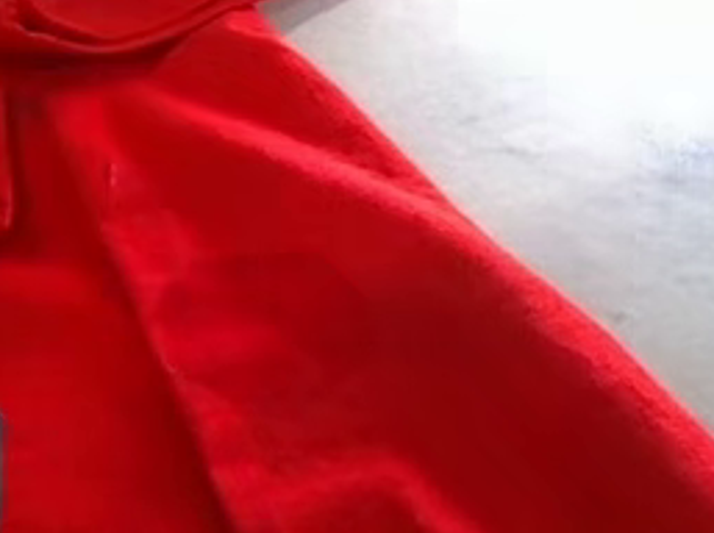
Can you tell me whether the spot at pixel x=543, y=464 or the spot at pixel x=587, y=312 is closer to the camera?

The spot at pixel x=543, y=464.

In three-dimensional space, how far apart are the spot at pixel x=543, y=464 and the spot at pixel x=587, y=312? Round it.

Around 2 inches.

The spot at pixel x=512, y=412 is how far from the camera? Round it.

Around 7 inches.

How far is it from the spot at pixel x=112, y=240 over to the spot at pixel x=512, y=348? Round it.

Around 3 inches.

What's the z-distance of the spot at pixel x=462, y=437 from the camera? Round it.

Around 7 inches.

